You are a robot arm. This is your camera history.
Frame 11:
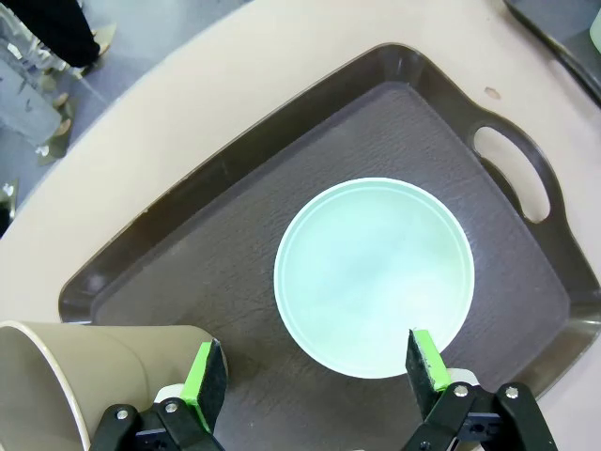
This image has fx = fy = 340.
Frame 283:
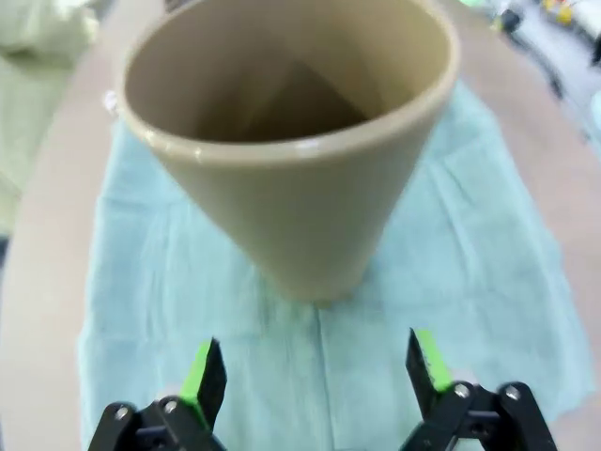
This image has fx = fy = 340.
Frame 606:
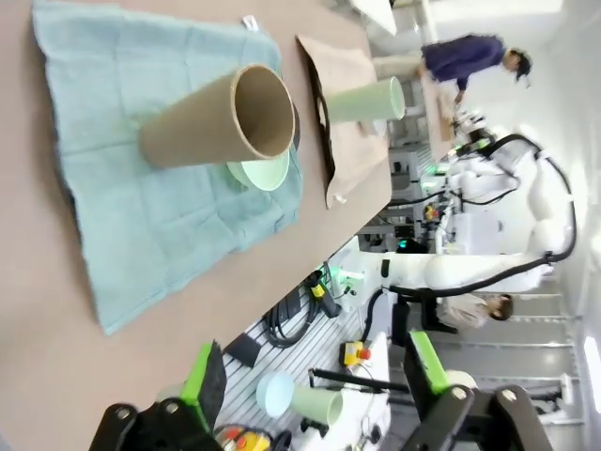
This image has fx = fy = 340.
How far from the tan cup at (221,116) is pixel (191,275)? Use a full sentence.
In the real scene, pixel (191,275) and the tan cup at (221,116) are separated by 21.9 centimeters, point to point.
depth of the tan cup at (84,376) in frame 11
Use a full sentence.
The tan cup at (84,376) in frame 11 lies at roughly 10.0 centimeters from the camera.
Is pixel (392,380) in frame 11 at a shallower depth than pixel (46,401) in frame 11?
Nope
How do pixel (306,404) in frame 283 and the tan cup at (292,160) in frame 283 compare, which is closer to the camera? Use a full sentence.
In the depth comparison of pixel (306,404) in frame 283 and the tan cup at (292,160) in frame 283, the closer one is the tan cup at (292,160) in frame 283.
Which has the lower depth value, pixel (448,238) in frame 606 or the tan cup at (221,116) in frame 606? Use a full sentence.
Of pixel (448,238) in frame 606 and the tan cup at (221,116) in frame 606, the lower depth value goes to the tan cup at (221,116) in frame 606.
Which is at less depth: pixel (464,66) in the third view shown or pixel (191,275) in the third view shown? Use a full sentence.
Comparing pixel (464,66) in the third view shown and pixel (191,275) in the third view shown, the smaller distance from the camera belongs to pixel (191,275) in the third view shown.
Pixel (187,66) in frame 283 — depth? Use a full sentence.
Pixel (187,66) in frame 283 appears at a camera distance of 9.9 centimeters.
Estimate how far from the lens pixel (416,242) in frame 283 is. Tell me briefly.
The depth of pixel (416,242) in frame 283 is 21.6 centimeters.
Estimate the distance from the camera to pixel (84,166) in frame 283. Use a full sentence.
Measured from the camera, pixel (84,166) in frame 283 is 28.6 centimeters away.
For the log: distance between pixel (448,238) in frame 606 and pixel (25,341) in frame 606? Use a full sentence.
The estimated distance from pixel (25,341) in frame 606 to pixel (448,238) in frame 606 is 276.6 centimeters.
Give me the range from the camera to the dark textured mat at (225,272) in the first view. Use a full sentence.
From the lens, the dark textured mat at (225,272) in the first view is about 25.4 centimeters away.
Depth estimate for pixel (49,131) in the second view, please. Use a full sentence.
Pixel (49,131) in the second view has a depth from the camera of 32.6 centimeters.
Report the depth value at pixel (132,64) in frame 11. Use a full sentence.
Pixel (132,64) in frame 11 has a depth from the camera of 149.8 centimeters.
